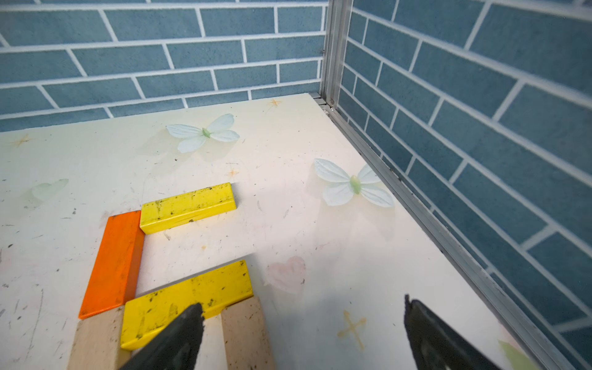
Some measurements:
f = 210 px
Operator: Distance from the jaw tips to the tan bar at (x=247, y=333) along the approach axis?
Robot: 0.028 m
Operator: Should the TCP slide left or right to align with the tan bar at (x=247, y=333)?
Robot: left
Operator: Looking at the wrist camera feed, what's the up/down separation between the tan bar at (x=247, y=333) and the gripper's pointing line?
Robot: 0.062 m down
